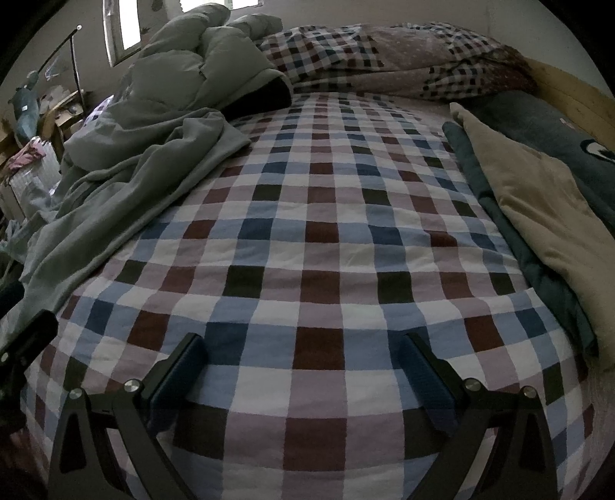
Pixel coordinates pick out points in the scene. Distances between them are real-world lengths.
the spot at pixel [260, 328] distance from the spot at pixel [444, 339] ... 10.0 centimetres.
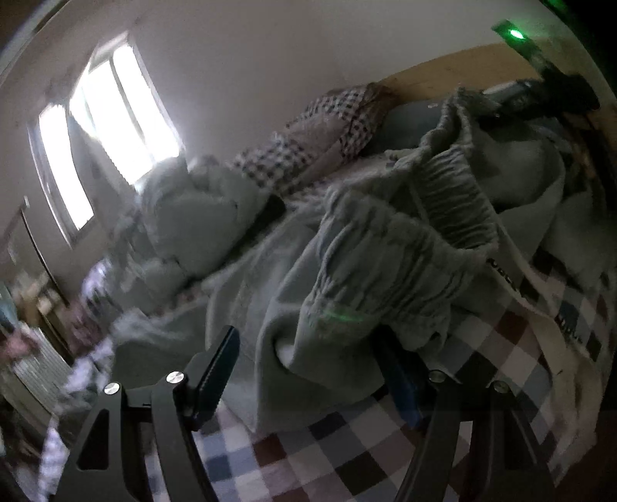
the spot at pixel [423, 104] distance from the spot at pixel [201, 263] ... 105.4 centimetres.
